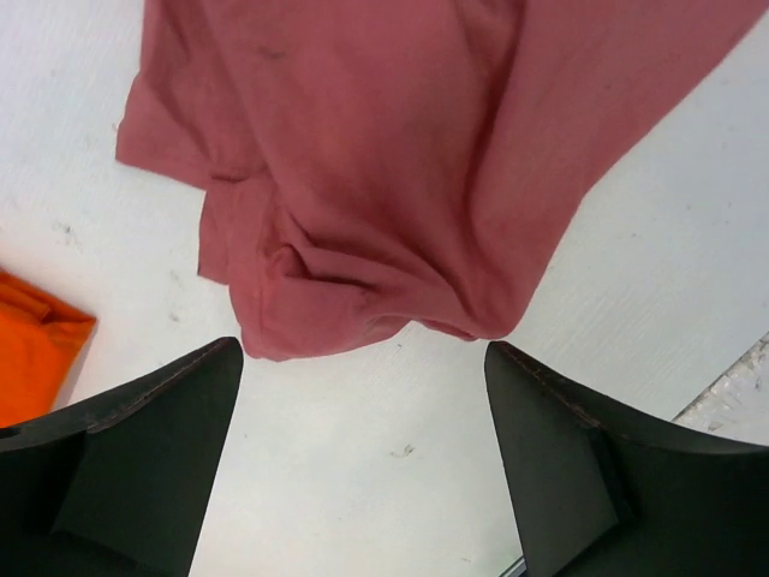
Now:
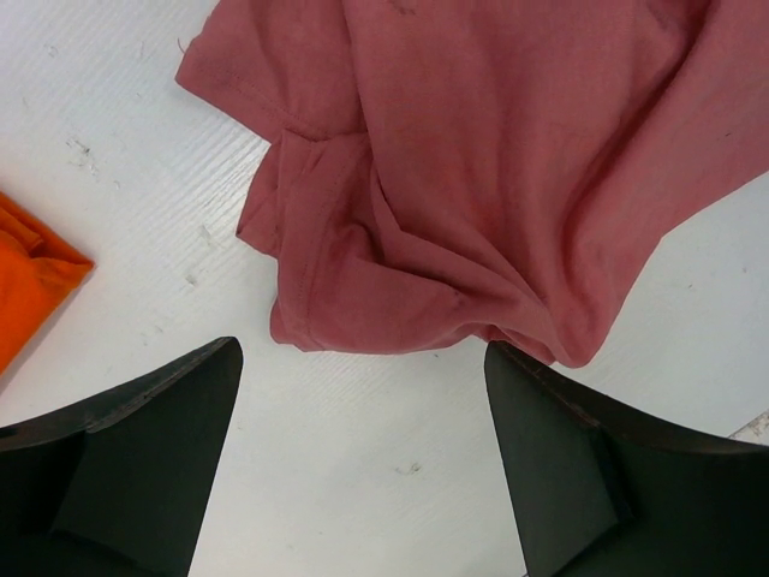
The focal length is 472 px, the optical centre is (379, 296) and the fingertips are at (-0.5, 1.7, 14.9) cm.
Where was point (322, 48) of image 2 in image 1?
[224, 102]
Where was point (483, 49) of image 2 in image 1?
[347, 73]
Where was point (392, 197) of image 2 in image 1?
[300, 219]
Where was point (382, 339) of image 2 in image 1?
[319, 343]
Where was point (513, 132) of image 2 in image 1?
[386, 140]
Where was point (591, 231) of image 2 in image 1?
[486, 209]
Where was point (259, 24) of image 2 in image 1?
[164, 99]
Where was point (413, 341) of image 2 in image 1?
[340, 341]
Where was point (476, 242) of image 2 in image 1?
[380, 243]
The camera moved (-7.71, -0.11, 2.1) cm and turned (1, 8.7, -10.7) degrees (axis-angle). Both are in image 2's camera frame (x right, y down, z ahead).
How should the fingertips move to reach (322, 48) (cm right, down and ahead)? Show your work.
In image 1: (224, 102)
Lens distortion: small
Without the rotation = (224, 102) rotated by (-1, -8.7, 10.7) degrees = (183, 67)
Parallax in x = 183 - 322 = -139 px
Pixels from centre = 183 - 379 = -196 px
Depth = (focal length * move right - pixels from centre * move ahead) / parallax = (472 * (-7.71) - (-196) * 2.1) / (-139) = (-3639.12 - (-411.6)) / (-139) = -3227.52 / (-139) = 23.2 cm
Right of the camera = (x - centre x) * depth / focal length = (322 - 379) * 23.2 / 472 = -2.8 cm
Down from the camera = (y - centre y) * depth / focal length = (48 - 296) * 23.2 / 472 = -12.2 cm
From the fingertips = (right, down, depth) - fingertips = (-2.8, -12.2, 23.2) - (-0.5, 1.7, 14.9) = (-2.3, -13.9, 8.3) cm
Between the fingers? no
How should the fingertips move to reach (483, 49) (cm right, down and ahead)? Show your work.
In image 1: (347, 73)
Lens distortion: small
Without the rotation = (347, 73) rotated by (-1, -8.7, 10.7) degrees = (317, 71)
Parallax in x = 317 - 483 = -166 px
Pixels from centre = 317 - 379 = -62 px
Depth = (focal length * move right - pixels from centre * move ahead) / parallax = (472 * (-7.71) - (-62) * 2.1) / (-166) = (-3639.12 - (-130.2)) / (-166) = -3508.92 / (-166) = 21.1 cm
Right of the camera = (x - centre x) * depth / focal length = (483 - 379) * 21.1 / 472 = 4.6 cm
Down from the camera = (y - centre y) * depth / focal length = (49 - 296) * 21.1 / 472 = -11.0 cm
From the fingertips = (right, down, depth) - fingertips = (4.6, -11.0, 21.1) - (-0.5, 1.7, 14.9) = (5.1, -12.7, 6.2) cm
Between the fingers? no
